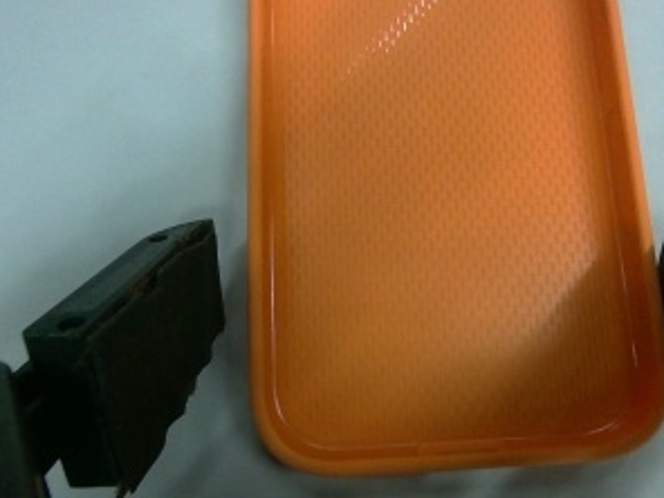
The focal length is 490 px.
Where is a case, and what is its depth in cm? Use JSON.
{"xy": [443, 218], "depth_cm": 10.1}
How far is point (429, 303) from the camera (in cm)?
9.7
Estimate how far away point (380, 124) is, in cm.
10.4
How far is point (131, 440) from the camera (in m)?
0.064
